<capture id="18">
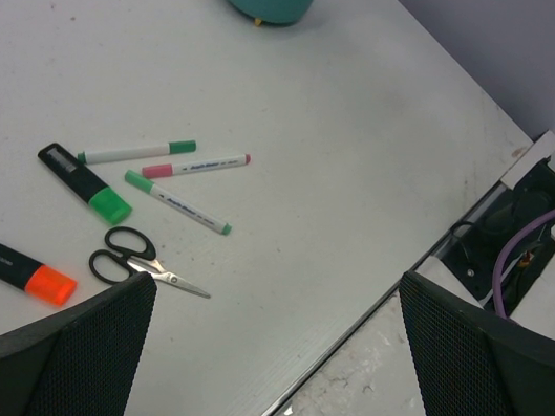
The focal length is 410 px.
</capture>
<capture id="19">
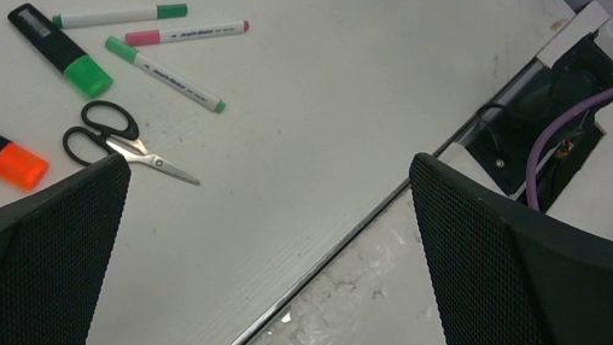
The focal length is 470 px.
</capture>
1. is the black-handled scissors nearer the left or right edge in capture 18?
left
